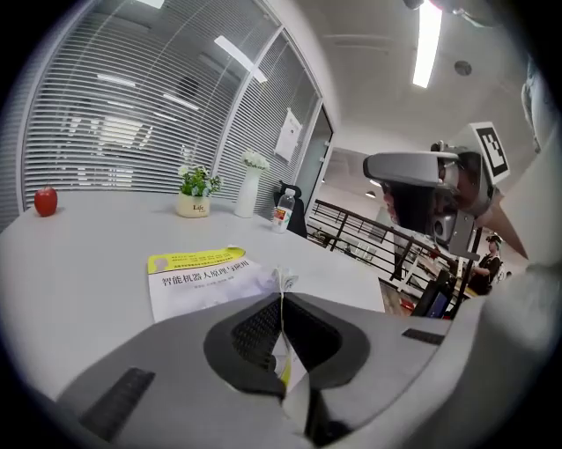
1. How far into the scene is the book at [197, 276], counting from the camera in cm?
19 cm
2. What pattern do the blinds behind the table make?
They make a pattern of thin horizontal stripes.
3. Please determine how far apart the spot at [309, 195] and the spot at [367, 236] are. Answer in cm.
168 cm
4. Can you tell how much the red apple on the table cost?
No, I can't tell its price
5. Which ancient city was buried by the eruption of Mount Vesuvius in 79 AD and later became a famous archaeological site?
Pompeii was buried by the eruption of Mount Vesuvius in 79 AD.
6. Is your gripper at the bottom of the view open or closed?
Closed, or nearly so
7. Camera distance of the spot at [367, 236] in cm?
273 cm
